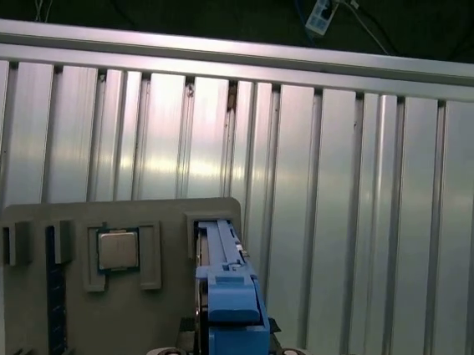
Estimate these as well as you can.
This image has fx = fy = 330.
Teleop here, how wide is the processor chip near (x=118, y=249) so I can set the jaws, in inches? 1.3 in
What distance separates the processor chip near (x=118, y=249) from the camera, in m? 0.280 m
